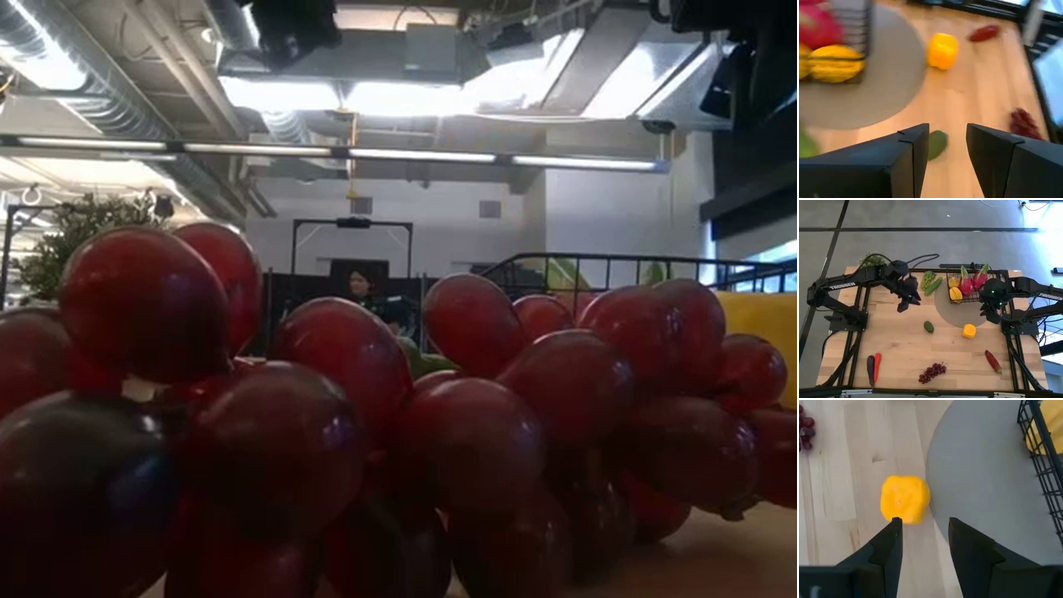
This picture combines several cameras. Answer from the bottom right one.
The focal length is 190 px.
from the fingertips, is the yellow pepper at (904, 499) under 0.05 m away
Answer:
no
